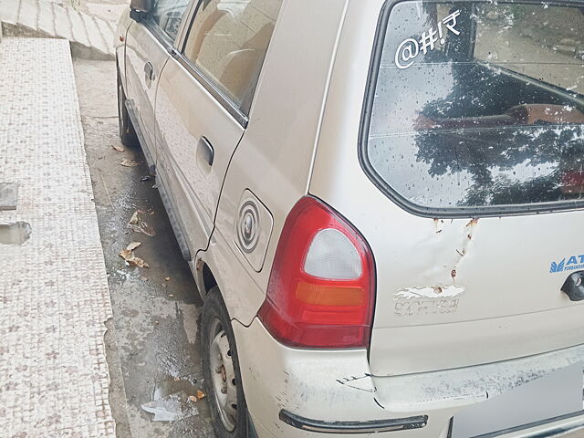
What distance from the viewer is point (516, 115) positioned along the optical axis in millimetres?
1632

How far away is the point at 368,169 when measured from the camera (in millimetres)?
1435

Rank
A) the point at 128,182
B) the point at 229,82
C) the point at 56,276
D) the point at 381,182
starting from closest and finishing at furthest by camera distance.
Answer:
the point at 381,182 → the point at 229,82 → the point at 56,276 → the point at 128,182

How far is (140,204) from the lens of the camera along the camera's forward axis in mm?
4016

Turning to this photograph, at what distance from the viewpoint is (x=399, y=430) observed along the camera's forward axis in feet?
4.96

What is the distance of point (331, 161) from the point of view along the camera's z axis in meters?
1.42

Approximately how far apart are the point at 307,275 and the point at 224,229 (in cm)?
55

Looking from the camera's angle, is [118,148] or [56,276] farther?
[118,148]

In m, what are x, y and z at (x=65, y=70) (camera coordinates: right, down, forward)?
(-2.47, -1.62, 5.98)

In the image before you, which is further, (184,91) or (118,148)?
(118,148)

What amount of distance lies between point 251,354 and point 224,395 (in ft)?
1.92

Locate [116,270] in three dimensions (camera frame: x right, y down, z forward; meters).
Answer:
(-1.05, 0.31, 3.28)

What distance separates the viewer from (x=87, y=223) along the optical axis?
3.35 metres

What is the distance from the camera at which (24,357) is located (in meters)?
2.30

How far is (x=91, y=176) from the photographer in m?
4.33

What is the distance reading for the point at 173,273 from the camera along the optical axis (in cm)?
334

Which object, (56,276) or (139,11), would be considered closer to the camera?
(56,276)

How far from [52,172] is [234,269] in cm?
253

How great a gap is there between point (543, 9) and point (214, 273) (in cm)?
138

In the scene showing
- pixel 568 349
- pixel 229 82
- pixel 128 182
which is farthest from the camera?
pixel 128 182

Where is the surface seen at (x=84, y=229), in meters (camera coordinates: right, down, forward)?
(-1.24, 0.06, 3.29)

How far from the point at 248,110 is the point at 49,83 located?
442 centimetres

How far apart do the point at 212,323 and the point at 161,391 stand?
528 millimetres
